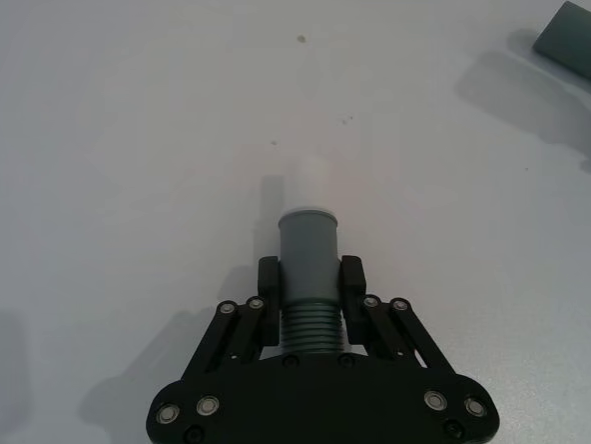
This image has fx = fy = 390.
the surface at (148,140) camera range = 204 millimetres
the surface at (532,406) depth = 167 millimetres
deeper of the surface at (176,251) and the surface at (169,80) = the surface at (169,80)
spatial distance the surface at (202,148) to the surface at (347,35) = 125 millimetres
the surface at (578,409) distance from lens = 168 millimetres
